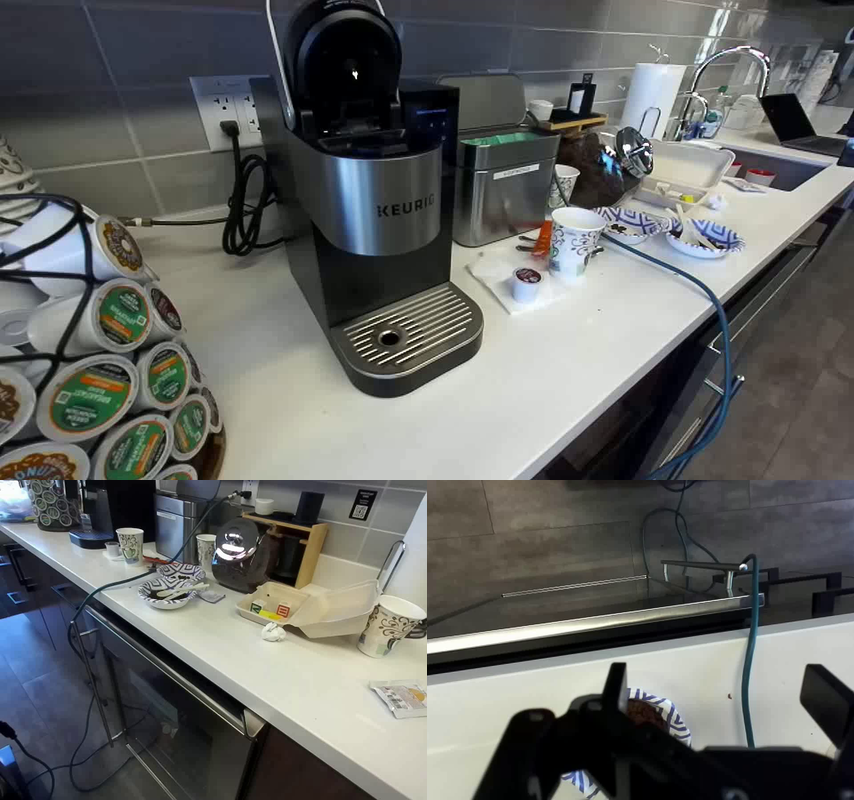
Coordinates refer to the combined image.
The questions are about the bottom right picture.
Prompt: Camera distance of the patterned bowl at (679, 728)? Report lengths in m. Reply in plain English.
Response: The distance between the lens and the patterned bowl at (679, 728) is 0.380 m.

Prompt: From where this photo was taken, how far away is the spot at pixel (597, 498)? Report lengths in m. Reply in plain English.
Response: Looking through the camera, the spot at pixel (597, 498) is about 1.486 m away.

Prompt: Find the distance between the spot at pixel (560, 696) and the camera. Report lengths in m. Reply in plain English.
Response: From the lens, the spot at pixel (560, 696) is about 0.399 m away.

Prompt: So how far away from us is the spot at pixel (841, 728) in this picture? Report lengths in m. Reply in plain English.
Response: The distance from the camera to the spot at pixel (841, 728) is 0.125 m.

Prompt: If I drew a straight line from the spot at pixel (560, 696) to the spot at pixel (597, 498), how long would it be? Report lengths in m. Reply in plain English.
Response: Straight-line distance, the spot at pixel (560, 696) to the spot at pixel (597, 498): 1.301 m.

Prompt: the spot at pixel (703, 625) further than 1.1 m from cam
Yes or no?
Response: no

